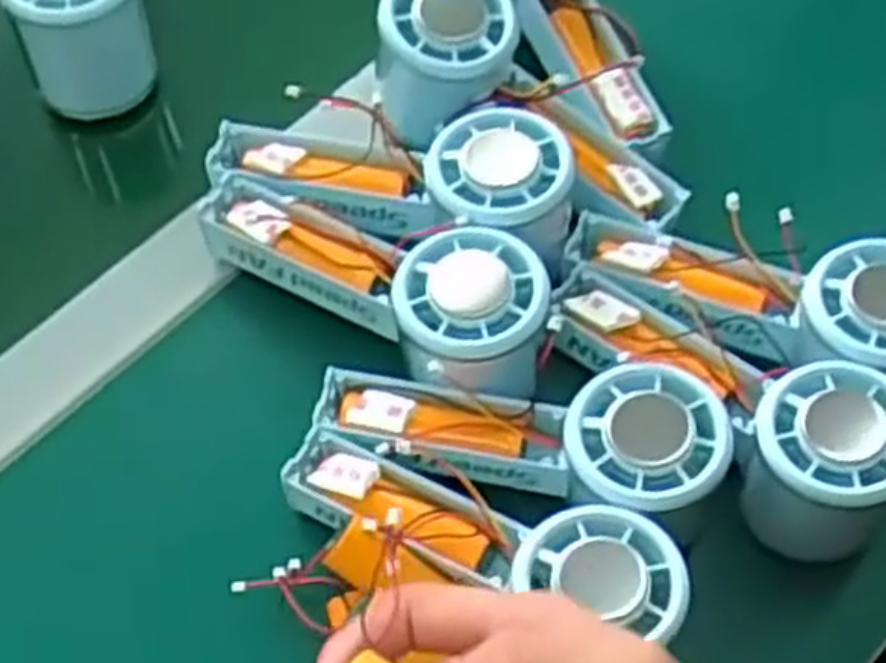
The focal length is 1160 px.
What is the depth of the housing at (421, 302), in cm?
46.0
